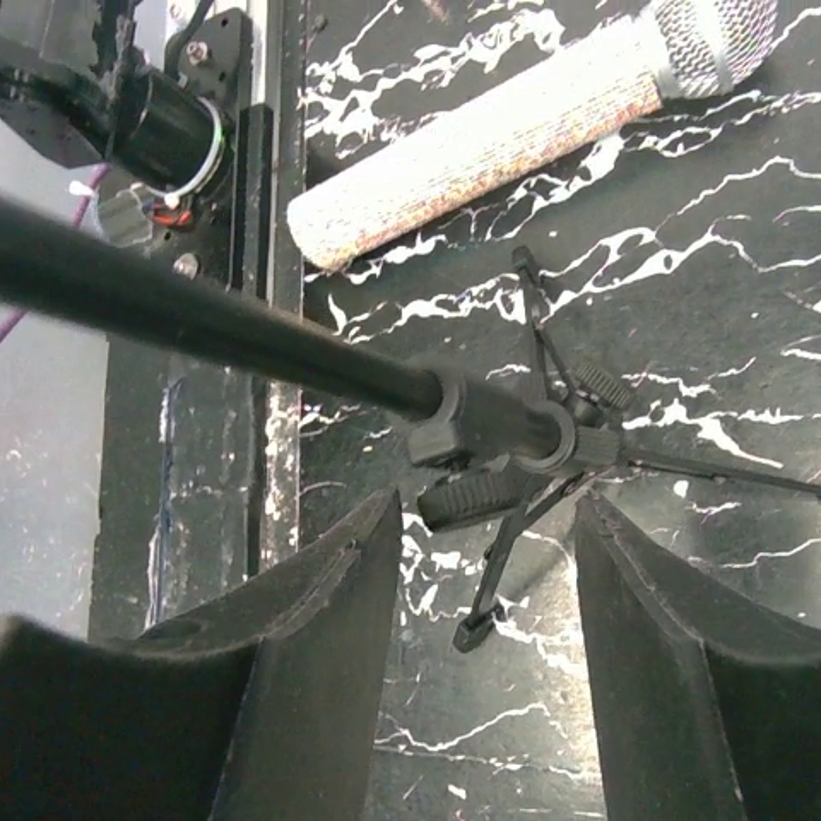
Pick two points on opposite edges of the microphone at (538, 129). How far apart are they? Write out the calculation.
Physical size ~ 3.8 cm
Edges: (515, 77), (553, 160)
Apparent size = sqrt((553 - 515)**2 + (160 - 77)**2) = 91 px
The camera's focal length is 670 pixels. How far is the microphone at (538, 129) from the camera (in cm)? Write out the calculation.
Distance from the camera = focal length * physical size / apparent size = 670 * 3.8 / 91 = 28.0 cm
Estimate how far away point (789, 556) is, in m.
0.253
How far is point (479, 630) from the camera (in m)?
0.291
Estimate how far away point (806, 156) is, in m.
0.274
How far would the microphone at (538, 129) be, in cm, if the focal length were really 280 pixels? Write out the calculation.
Distance from the camera = focal length * physical size / apparent size = 280 * 3.8 / 91 = 11.7 cm
